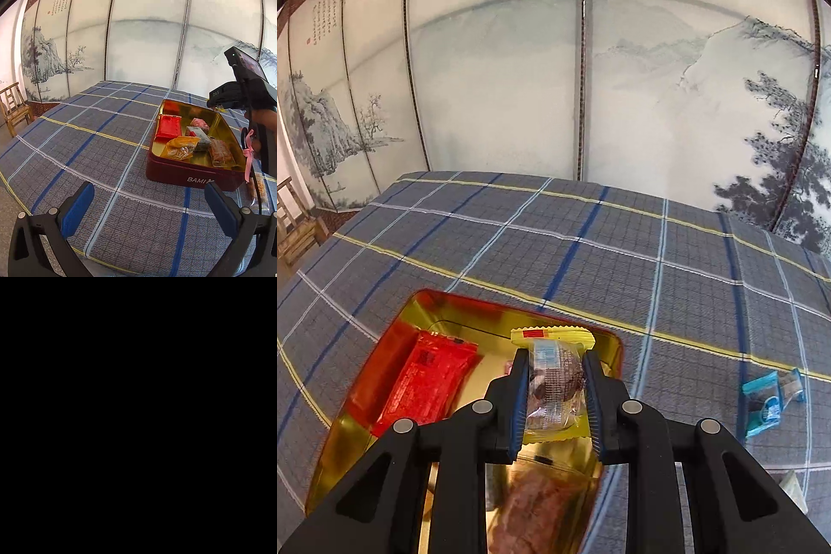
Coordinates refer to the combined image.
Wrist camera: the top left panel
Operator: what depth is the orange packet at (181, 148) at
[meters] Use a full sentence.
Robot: The orange packet at (181, 148) is at a depth of 0.218 meters.
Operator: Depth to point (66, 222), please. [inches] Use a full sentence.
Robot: Measured from the camera, point (66, 222) is 2.2 inches away.
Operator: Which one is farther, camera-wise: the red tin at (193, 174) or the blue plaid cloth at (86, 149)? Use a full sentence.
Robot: Between the red tin at (193, 174) and the blue plaid cloth at (86, 149), the more distant from the lens is the blue plaid cloth.
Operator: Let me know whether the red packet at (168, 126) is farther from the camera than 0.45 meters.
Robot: nope
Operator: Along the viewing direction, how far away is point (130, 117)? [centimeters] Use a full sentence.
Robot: Along the camera's viewing axis, point (130, 117) is 35.7 centimeters out.
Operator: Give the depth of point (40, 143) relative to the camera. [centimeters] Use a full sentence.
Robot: Measured from the camera, point (40, 143) is 24.5 centimeters away.
